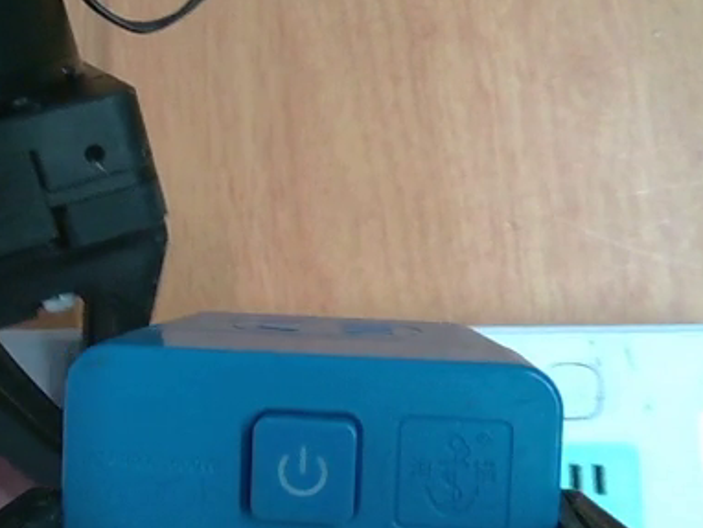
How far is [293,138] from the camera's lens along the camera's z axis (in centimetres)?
24.4

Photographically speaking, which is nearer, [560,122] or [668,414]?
[668,414]

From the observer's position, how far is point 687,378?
0.206 m

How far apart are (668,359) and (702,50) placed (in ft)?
0.372

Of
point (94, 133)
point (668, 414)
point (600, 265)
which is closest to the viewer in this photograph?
point (94, 133)

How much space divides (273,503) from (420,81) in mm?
192

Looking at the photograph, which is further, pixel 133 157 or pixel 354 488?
pixel 133 157

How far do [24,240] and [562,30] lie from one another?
7.85 inches

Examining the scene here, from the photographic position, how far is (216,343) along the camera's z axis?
87 mm

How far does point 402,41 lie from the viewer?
25.0cm

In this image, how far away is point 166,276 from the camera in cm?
23.5

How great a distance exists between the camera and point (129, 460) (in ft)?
0.267

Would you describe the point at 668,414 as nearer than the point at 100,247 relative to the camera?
No

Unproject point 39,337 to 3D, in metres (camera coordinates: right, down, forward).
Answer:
(-0.091, 0.021, 0.202)

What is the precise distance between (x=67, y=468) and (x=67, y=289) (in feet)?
0.217

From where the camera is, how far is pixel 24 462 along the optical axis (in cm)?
16.1

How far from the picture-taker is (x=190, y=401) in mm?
81

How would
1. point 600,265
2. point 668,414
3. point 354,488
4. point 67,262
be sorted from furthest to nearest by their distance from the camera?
point 600,265
point 668,414
point 67,262
point 354,488

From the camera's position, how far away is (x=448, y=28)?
0.824 feet

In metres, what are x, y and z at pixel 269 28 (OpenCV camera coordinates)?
(-0.029, -0.082, 0.249)

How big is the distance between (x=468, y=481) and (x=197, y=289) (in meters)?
0.166

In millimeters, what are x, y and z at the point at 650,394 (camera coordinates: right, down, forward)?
(82, 36, 205)

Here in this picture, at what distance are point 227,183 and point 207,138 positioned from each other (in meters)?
0.017
